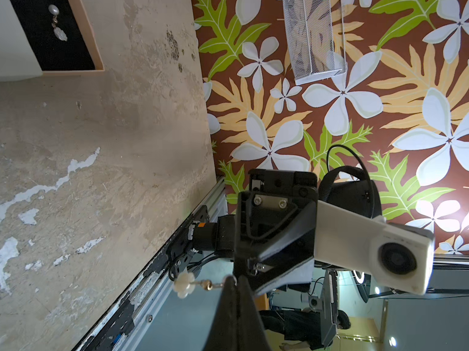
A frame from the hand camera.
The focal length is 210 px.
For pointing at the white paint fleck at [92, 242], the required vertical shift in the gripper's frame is down.
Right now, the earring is 296mm from the gripper tips.
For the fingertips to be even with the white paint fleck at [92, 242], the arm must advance 134mm.
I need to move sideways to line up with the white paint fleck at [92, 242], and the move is 186mm to the left.
